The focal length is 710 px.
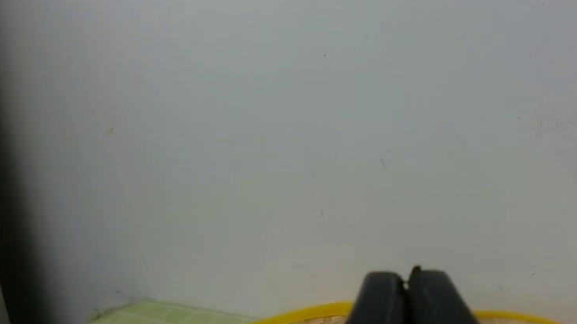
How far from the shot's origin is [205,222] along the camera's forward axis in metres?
1.04

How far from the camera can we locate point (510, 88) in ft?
2.24

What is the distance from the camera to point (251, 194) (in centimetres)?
96.6

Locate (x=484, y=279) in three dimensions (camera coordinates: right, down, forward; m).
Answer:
(0.214, 0.130, 0.763)

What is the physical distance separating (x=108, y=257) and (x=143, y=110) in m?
0.30

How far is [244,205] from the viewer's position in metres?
0.98

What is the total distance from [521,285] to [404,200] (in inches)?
6.26

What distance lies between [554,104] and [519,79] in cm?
4.2

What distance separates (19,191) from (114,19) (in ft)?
1.49

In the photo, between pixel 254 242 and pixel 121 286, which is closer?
pixel 254 242

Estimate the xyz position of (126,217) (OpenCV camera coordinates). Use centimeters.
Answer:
(-25.0, 8.7, 116.3)

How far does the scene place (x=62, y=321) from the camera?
140.4 centimetres

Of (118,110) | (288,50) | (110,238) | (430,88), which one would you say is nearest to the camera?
(430,88)

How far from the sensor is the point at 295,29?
0.84m

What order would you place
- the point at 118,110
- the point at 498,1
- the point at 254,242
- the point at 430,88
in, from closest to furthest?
1. the point at 498,1
2. the point at 430,88
3. the point at 254,242
4. the point at 118,110

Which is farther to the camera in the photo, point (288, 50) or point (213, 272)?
point (213, 272)

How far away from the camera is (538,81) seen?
661 mm

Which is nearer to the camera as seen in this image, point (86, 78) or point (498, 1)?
point (498, 1)

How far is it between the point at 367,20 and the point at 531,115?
211 millimetres

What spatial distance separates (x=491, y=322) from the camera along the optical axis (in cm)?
74.6

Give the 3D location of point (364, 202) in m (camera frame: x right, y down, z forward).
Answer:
(0.090, 0.048, 0.842)

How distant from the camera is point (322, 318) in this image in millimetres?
882

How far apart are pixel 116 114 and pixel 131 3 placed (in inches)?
6.96
